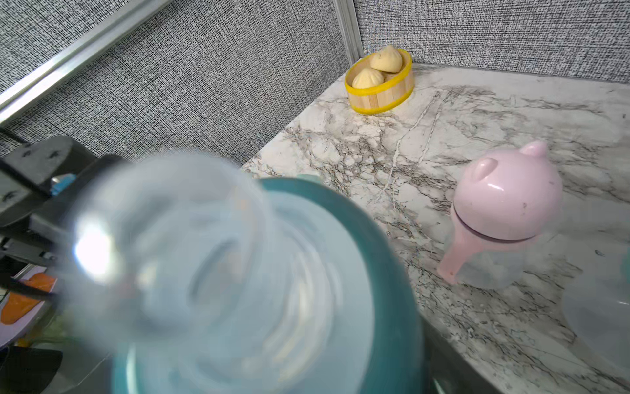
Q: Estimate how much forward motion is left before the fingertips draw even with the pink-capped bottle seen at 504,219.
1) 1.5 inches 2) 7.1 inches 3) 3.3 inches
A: 3
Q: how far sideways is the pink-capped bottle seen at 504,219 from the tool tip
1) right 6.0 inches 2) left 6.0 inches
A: 1
